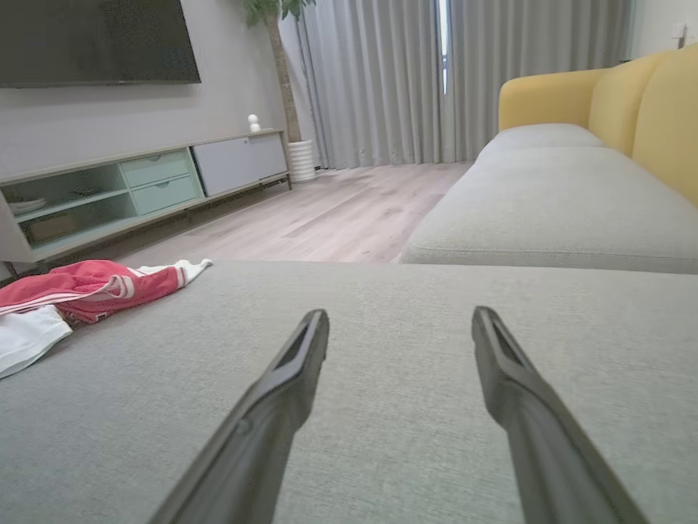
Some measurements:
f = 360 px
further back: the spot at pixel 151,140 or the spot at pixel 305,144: The spot at pixel 305,144.
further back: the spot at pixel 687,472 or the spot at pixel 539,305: The spot at pixel 539,305.
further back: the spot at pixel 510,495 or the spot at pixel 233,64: The spot at pixel 233,64.
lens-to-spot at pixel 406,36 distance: 3.4 metres.
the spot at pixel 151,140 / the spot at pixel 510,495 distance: 2.9 metres.
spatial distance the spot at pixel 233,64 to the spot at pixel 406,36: 1.6 metres.
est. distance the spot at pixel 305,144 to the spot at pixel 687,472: 3.5 metres.
